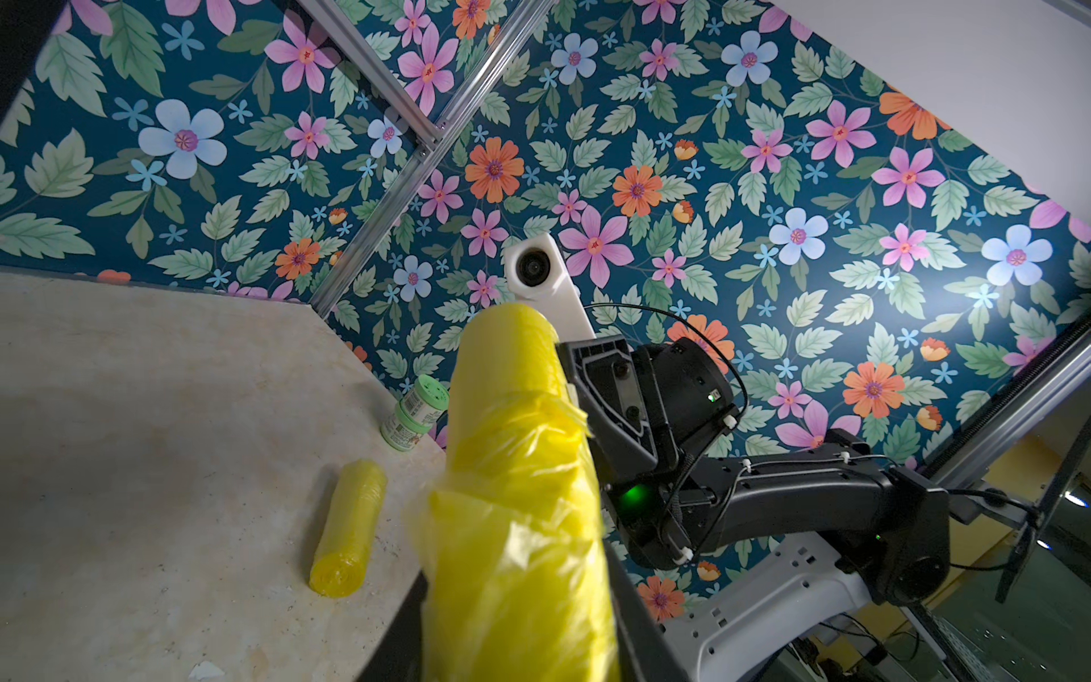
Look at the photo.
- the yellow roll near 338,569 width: 50 mm
